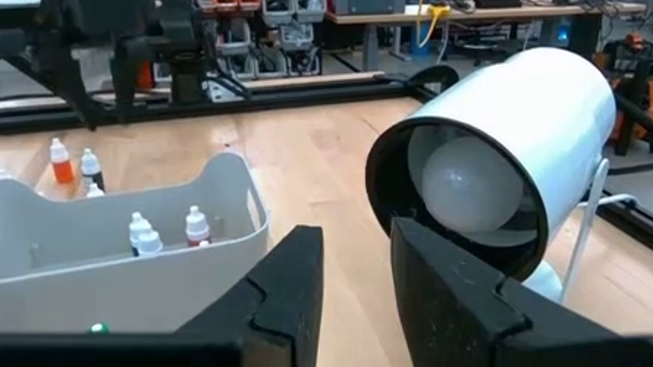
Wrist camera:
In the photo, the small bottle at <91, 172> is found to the left of the gripper.
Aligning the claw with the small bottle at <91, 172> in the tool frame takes 23.2 centimeters left and 13.1 centimeters down.
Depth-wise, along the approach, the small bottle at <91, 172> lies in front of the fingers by 34.4 centimeters.
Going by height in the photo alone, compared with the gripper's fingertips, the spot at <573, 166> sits higher.
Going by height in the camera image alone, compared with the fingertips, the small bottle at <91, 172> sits higher.
